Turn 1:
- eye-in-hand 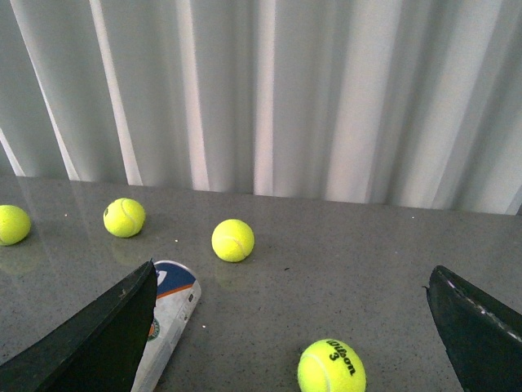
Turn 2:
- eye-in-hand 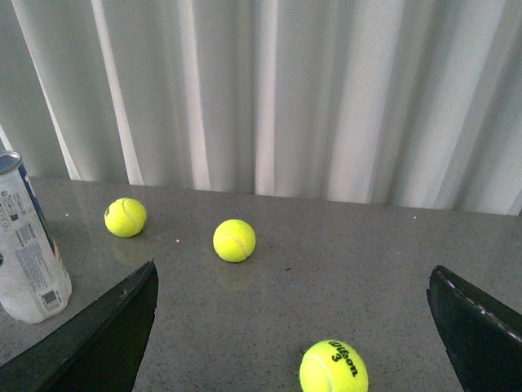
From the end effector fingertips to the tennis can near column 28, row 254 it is 38.3cm.
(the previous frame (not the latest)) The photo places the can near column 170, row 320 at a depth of 36.2cm.
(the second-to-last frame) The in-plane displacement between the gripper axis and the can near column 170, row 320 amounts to 11.0cm to the left and 22.8cm down.
